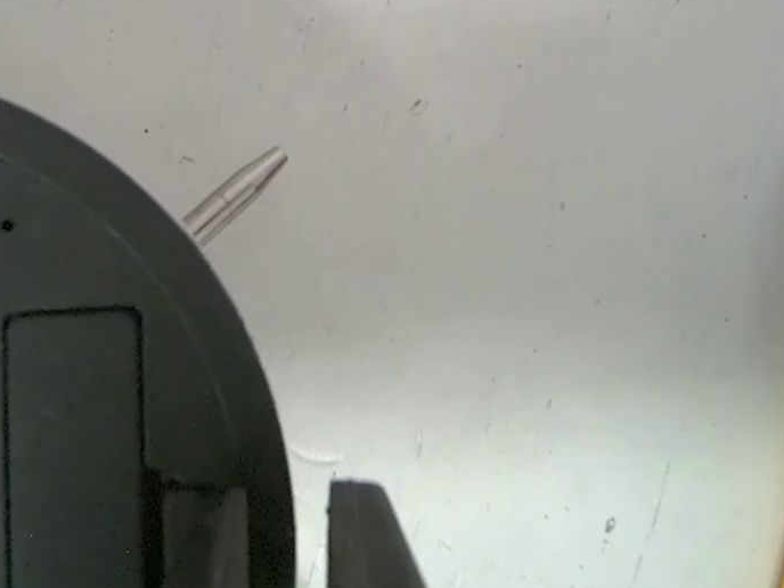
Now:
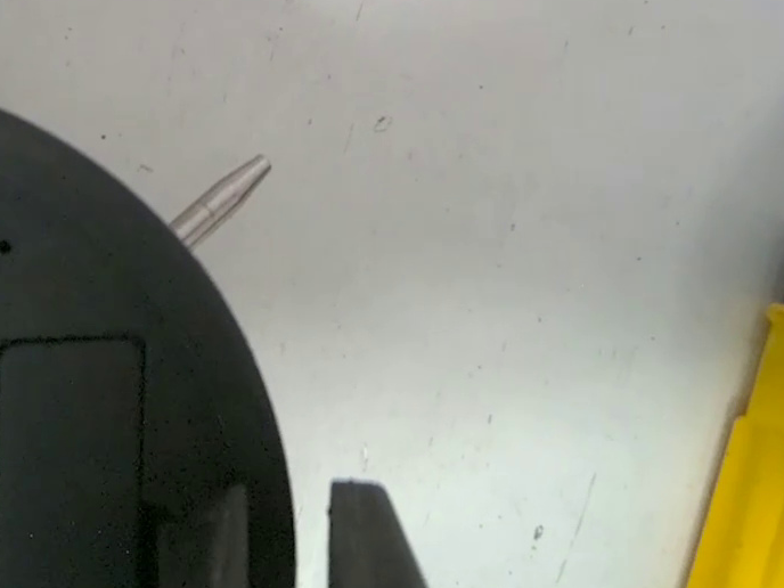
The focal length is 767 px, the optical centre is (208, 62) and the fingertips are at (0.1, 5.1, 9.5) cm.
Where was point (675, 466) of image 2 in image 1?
[761, 456]
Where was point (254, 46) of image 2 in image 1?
[286, 37]
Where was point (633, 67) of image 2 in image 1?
[683, 42]
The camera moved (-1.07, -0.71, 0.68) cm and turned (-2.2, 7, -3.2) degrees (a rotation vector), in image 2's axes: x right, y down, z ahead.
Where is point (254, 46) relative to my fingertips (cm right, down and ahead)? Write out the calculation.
In image 1: (286, 37)
Lens distortion: small
Corrected for the turn = (286, 37) rotated by (2.2, -7, 3.2) degrees = (194, 9)
Shift in x = 194 - 254 = -60 px
Pixels from centre = 194 - 208 = -14 px
Depth = (focal length * move right - pixels from centre * move ahead) / shift = (767 * (-1.07) - (-14) * 0.68) / (-60) = (-820.69 - (-9.52)) / (-60) = -811.17 / (-60) = 13.5 cm
Right of the camera = (x - centre x) * depth / focal length = (254 - 208) * 13.5 / 767 = 0.8 cm
Down from the camera = (y - centre y) * depth / focal length = (46 - 62) * 13.5 / 767 = -0.3 cm
From the fingertips = (right, down, depth) - fingertips = (0.8, -0.3, 13.5) - (0.1, 5.1, 9.5) = (0.7, -5.4, 4.0) cm
Between the fingers? no
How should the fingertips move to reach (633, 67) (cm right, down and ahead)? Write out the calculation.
In image 1: (683, 42)
Lens distortion: small
Corrected for the turn = (683, 42) rotated by (2.2, -7, 3.2) degrees = (563, 37)
Shift in x = 563 - 633 = -70 px
Pixels from centre = 563 - 208 = 355 px
Depth = (focal length * move right - pixels from centre * move ahead) / shift = (767 * (-1.07) - 355 * 0.68) / (-70) = (-820.69 - 241.4) / (-70) = -1062.09 / (-70) = 15.2 cm
Right of the camera = (x - centre x) * depth / focal length = (633 - 208) * 15.2 / 767 = 8.4 cm
Down from the camera = (y - centre y) * depth / focal length = (67 - 62) * 15.2 / 767 = 0.1 cm
From the fingertips = (right, down, depth) - fingertips = (8.4, 0.1, 15.2) - (0.1, 5.1, 9.5) = (8.3, -5.0, 5.7) cm
Between the fingers? no
